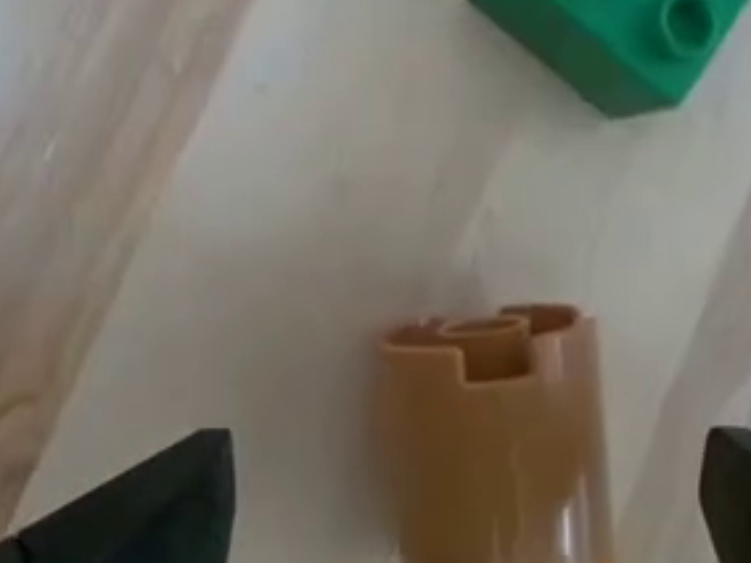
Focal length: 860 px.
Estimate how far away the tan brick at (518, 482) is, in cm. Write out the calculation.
Actual span ≈ 2.9 cm
Endpoints: (388, 492), (607, 476)
Span in the image = √((607 − 388)² + (492 − 476)²) = 220 px
Distance from the camera = focal length × actual span / span in the image = 860 × 2.9 / 220 = 11.3 cm
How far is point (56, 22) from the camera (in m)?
0.11
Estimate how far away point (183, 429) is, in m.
0.12
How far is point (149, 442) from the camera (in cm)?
11.7
